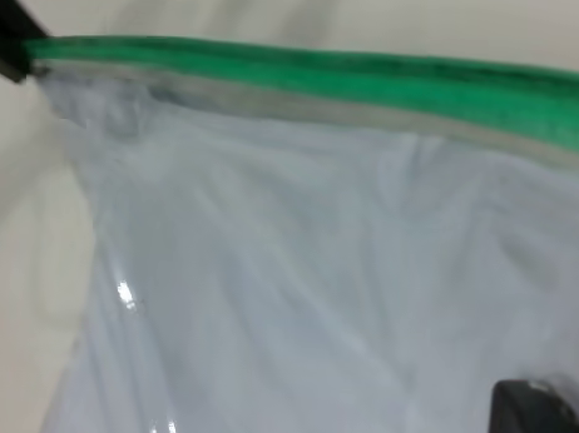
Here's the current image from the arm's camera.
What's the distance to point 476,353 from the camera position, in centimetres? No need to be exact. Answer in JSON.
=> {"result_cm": 22}
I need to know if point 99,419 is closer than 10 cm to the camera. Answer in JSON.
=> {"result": false}
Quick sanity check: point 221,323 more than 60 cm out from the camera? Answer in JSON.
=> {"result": false}
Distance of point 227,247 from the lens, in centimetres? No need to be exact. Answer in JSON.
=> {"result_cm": 29}
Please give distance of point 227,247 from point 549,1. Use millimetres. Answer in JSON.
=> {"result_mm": 147}
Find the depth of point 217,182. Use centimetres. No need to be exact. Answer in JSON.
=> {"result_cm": 31}
